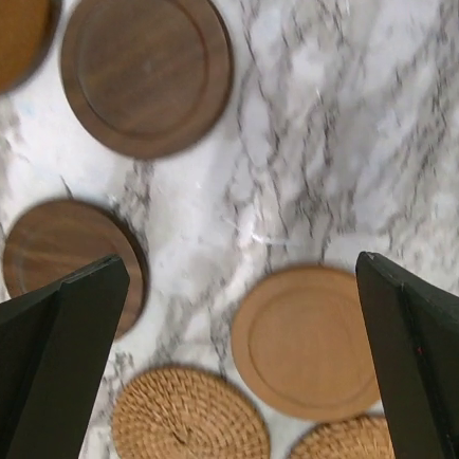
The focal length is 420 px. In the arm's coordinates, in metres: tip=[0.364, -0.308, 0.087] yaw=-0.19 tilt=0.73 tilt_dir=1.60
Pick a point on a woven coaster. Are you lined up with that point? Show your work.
Woven coaster: at (188, 417)
Where the gripper would land if lowered straight down: (271, 225)
Error right in the image: about -0.049 m
Error up in the image: about -0.116 m
Image right, in the arm's axes = (cos(yaw), sin(yaw)) = (cos(-0.19), sin(-0.19)) = (0.982, -0.189)
Image up, in the arm's axes = (-sin(yaw), cos(yaw)) = (0.189, 0.982)
Move = error right * image right + error up * image up = -0.049 * (0.982, -0.189) + (-0.116) * (0.189, 0.982) = (-0.070, -0.105) m
Target = tip + move = (0.364, -0.308) + (-0.070, -0.105) = (0.294, -0.413) m
Length of the move = sqrt((-0.070)^2 + (-0.105)^2) = 0.126 m
Lined up (within 0.02 m)? 0.126 >= 0.02, so no
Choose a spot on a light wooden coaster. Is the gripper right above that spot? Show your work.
Light wooden coaster: at (305, 344)
Where the gripper would land if lowered straight down: (271, 225)
Error right in the image: about 0.018 m
Error up in the image: about -0.064 m
Image right, in the arm's axes = (cos(yaw), sin(yaw)) = (cos(-0.19), sin(-0.19)) = (0.982, -0.189)
Image up, in the arm's axes = (-sin(yaw), cos(yaw)) = (0.189, 0.982)
Move = error right * image right + error up * image up = 0.018 * (0.982, -0.189) + (-0.064) * (0.189, 0.982) = (0.006, -0.066) m
Target = tip + move = (0.364, -0.308) + (0.006, -0.066) = (0.370, -0.374) m
Length of the move = sqrt(0.006^2 + (-0.066)^2) = 0.066 m
Lined up (within 0.02 m)? 0.066 >= 0.02, so no
